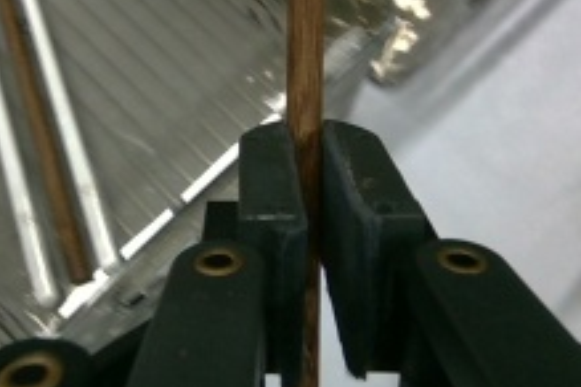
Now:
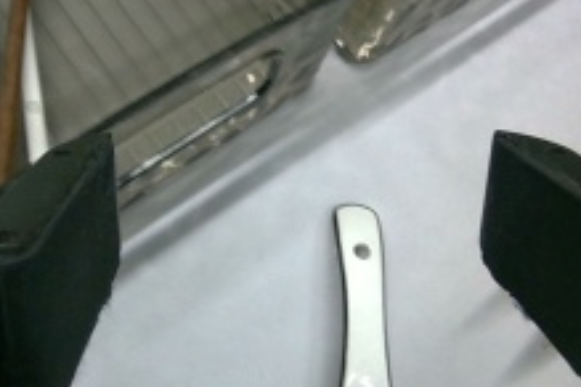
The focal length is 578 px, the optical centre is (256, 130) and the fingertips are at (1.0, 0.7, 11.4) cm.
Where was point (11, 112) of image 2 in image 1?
[68, 199]
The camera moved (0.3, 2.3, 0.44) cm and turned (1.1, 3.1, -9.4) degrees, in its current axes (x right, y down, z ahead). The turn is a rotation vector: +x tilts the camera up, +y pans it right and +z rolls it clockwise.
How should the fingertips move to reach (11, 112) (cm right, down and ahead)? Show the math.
Match in image 1: (68, 199)
Lens distortion: small
Without the rotation = (68, 199) rotated by (-1.1, -3.1, 9.4) degrees = (23, 177)
Parallax in y = 177 - 112 = 65 px
Pixels from centre = 177 - 130 = 47 px
Depth = (focal length * move down - pixels from centre * move ahead) / parallax = (578 * 2.3 - 47 * 0.44) / 65 = (1329.4 - 20.68) / 65 = 1308.72 / 65 = 20.1 cm
Right of the camera = (x - centre x) * depth / focal length = (11 - 256) * 20.1 / 578 = -8.5 cm
Down from the camera = (y - centre y) * depth / focal length = (112 - 130) * 20.1 / 578 = -0.6 cm
From the fingertips = (right, down, depth) - fingertips = (-8.5, -0.6, 20.1) - (1.0, 0.7, 11.4) = (-9.5, -1.3, 8.7) cm
Is that point where the fingertips would close? no
